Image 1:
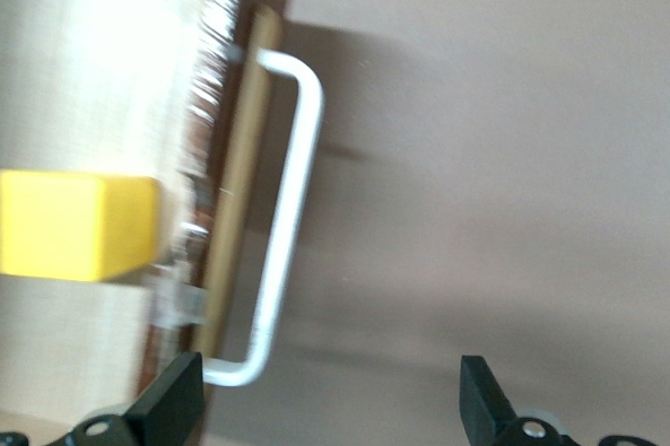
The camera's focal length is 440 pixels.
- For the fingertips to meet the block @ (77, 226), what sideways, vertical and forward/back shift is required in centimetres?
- left by 12.2cm; up by 4.7cm; forward by 4.3cm
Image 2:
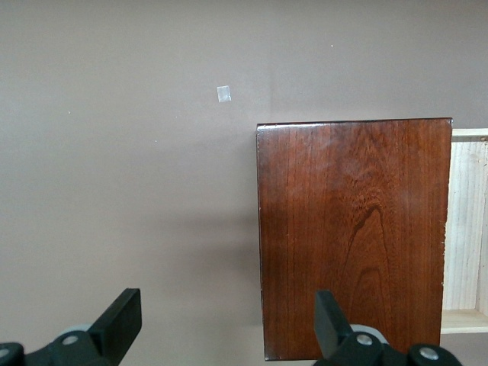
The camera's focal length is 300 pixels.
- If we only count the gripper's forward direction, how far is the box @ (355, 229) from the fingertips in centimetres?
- 23.8cm
